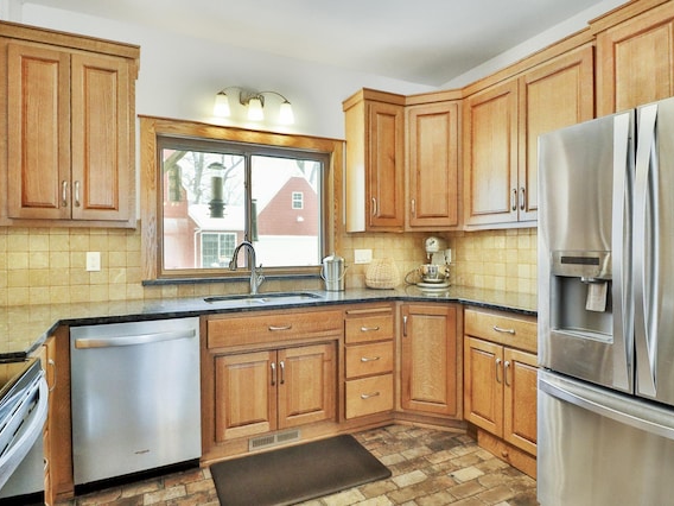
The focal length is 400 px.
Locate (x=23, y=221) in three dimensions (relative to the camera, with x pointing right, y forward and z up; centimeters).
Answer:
(-164, 207, 16)

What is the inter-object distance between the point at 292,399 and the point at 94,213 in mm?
1564

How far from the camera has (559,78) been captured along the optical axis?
2324mm

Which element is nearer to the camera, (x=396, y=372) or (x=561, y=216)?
(x=561, y=216)

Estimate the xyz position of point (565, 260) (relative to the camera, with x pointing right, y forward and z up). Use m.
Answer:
(0.95, 1.71, -0.03)

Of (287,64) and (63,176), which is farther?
(287,64)

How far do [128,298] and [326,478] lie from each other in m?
1.61

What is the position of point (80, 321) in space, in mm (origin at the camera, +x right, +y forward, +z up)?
(-1225, 1891, -325)

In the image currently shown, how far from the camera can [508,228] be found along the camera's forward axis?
9.24ft

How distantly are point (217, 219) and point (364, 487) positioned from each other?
1940 millimetres

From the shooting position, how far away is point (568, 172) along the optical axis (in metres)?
1.70

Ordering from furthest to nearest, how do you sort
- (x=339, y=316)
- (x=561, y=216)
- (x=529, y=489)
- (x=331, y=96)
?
(x=331, y=96)
(x=339, y=316)
(x=529, y=489)
(x=561, y=216)

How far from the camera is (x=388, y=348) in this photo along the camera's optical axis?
108 inches

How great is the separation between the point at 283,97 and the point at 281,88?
7cm

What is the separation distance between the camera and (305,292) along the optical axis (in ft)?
9.80

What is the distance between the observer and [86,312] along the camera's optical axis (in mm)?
2032

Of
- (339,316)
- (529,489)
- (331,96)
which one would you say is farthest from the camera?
(331,96)

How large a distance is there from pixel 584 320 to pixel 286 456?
1.72 meters

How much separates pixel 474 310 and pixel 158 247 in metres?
2.06

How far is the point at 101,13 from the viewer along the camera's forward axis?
2457 millimetres

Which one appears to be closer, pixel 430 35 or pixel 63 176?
pixel 63 176

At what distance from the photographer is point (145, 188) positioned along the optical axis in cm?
255

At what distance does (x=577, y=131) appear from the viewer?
5.48ft
